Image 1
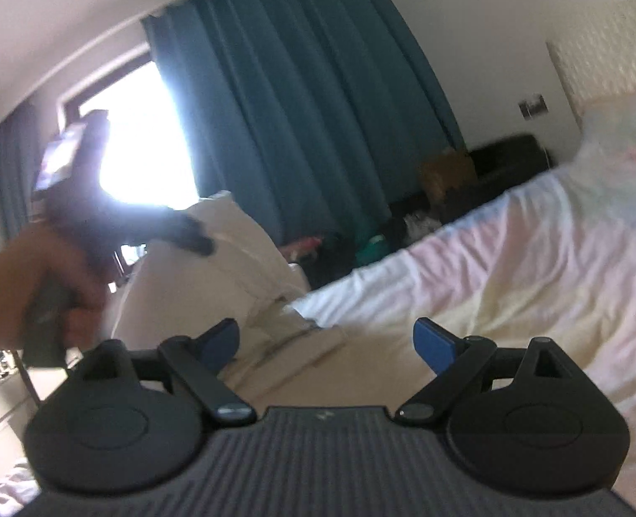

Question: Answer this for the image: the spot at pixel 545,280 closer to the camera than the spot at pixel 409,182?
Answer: yes

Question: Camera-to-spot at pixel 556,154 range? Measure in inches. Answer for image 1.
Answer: 40.5 inches

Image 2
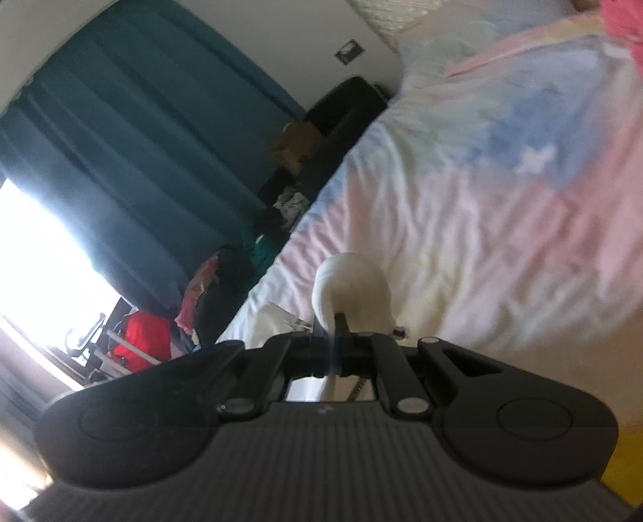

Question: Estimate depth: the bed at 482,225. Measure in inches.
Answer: 13.0 inches

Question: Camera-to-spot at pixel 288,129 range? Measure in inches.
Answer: 61.4 inches

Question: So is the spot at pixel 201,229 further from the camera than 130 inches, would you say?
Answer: no

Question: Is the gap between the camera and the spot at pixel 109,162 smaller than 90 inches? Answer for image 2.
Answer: yes

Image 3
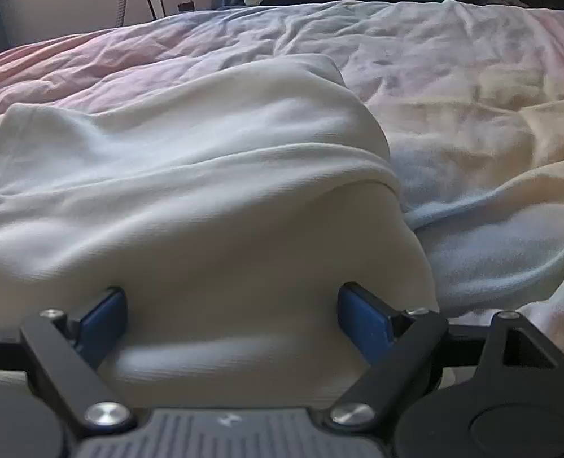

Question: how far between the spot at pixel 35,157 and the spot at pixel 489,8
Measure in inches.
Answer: 24.5 inches

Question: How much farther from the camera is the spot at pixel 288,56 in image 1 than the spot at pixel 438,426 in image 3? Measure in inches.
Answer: 56.4 inches

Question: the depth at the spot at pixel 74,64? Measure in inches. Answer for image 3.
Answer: 19.0 inches

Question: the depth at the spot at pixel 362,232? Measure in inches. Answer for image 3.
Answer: 5.7 inches

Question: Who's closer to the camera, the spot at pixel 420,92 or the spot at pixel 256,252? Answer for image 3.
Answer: the spot at pixel 256,252

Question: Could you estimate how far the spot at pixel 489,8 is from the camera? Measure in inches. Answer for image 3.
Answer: 20.1 inches

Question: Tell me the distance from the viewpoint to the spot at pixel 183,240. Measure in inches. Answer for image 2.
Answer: 59.3 inches

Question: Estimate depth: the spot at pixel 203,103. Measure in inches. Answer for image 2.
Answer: 58.6 inches

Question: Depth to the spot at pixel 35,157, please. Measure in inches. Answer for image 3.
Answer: 7.5 inches

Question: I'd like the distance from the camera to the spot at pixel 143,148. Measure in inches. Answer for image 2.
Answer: 53.6 inches

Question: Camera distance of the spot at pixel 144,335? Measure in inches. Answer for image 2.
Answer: 46.7 inches

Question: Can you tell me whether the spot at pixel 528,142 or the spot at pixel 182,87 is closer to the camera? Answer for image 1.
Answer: the spot at pixel 528,142

